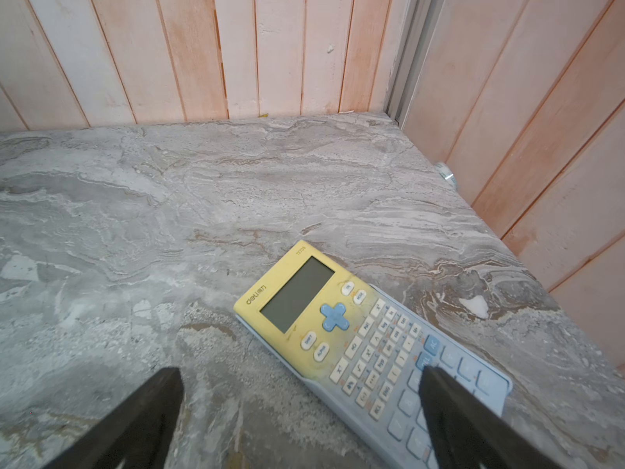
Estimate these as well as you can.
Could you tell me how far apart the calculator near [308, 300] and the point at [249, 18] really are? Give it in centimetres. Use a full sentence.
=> The 3D distance between the calculator near [308, 300] and the point at [249, 18] comes to 34.8 centimeters.
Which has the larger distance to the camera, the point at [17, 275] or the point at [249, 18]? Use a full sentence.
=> Comparing the point at [249, 18] and the point at [17, 275], the more distant object is the point at [249, 18].
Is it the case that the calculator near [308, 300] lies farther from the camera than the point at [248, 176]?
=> no
